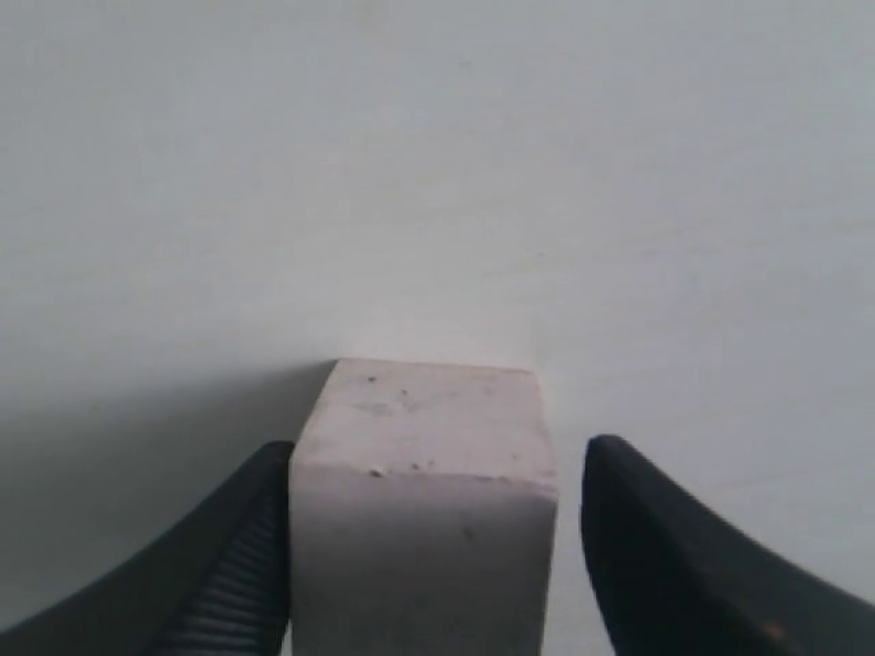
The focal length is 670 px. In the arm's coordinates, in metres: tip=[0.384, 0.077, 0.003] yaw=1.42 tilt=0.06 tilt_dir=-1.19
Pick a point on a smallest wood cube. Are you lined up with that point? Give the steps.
Smallest wood cube: pixel (425, 494)
Where the gripper would land: (443, 490)
Error right in the image ≈ -0.002 m
Error up in the image ≈ 0.013 m
Image right, in the arm's axes = (cos(yaw), sin(yaw)) = (cos(1.42), sin(1.42)) = (0.150, 0.989)
Image up, in the arm's axes = (-sin(yaw), cos(yaw)) = (-0.989, 0.150)
Move = error right · image right + error up · image up = -0.002 · (0.150, 0.989) + 0.013 · (-0.989, 0.150) = (-0.013, 0.000) m
Target = tip + move = (0.384, 0.077) + (-0.013, 0.000) = (0.371, 0.077) m
Distance to move = √((-0.013)² + 0.000²) = 0.013 m
Lined up (within 0.02 m)? 0.013 < 0.02, so yes
